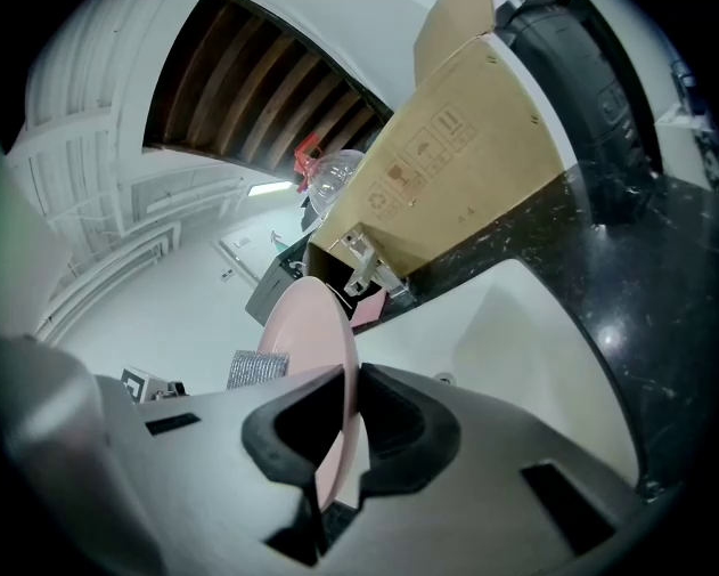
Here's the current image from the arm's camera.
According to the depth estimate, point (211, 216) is 2104 millimetres from the camera.
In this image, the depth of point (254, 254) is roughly 2466 millimetres.
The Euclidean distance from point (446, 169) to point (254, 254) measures 2896 millimetres.
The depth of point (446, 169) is 238 millimetres.
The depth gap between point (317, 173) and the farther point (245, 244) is 1947 millimetres.
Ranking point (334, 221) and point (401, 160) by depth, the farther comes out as point (334, 221).
